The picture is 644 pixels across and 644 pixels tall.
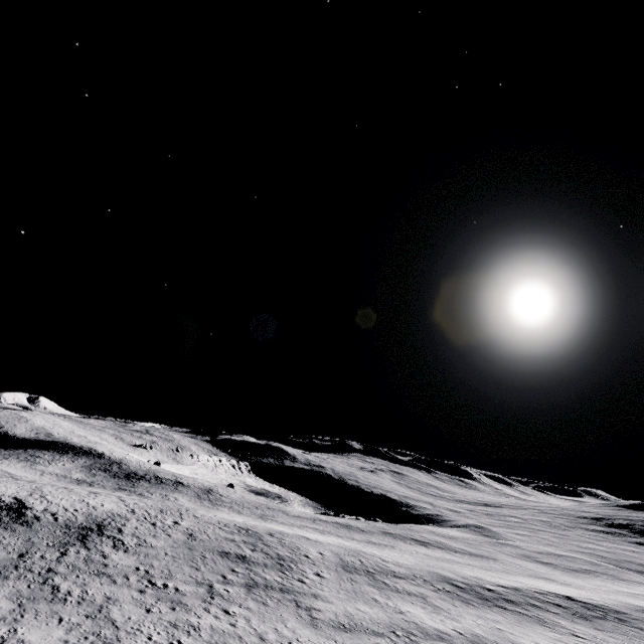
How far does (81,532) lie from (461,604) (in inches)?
1477

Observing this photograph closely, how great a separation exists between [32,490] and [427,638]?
48.0 metres

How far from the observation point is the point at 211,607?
72.4 feet

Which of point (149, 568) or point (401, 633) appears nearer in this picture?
point (401, 633)

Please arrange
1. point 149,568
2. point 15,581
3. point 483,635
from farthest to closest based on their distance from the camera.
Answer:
point 149,568
point 483,635
point 15,581

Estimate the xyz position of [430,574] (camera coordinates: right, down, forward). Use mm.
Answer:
(13018, 30334, 38750)

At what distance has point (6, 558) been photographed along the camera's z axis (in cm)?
2417

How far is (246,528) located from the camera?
44.5 metres

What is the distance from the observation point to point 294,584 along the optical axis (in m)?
28.8

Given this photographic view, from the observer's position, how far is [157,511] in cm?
4359

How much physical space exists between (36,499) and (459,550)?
75.1 m

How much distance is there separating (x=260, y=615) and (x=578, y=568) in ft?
278

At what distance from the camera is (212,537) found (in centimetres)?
3741

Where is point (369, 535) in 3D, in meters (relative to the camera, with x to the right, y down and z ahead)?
(10.35, 46.32, 69.75)

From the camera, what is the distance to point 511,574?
52.0 m

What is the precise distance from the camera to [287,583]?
1133 inches

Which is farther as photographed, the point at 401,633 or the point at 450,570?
the point at 450,570

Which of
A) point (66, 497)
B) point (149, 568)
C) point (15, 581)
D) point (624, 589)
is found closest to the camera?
point (15, 581)

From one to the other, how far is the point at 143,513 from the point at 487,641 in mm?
39145

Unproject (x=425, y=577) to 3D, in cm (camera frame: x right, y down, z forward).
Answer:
(1188, 2939, 3709)

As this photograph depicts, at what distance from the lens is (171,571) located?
27062 mm

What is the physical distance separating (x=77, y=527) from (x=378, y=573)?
32034 mm

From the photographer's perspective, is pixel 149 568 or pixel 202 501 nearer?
pixel 149 568
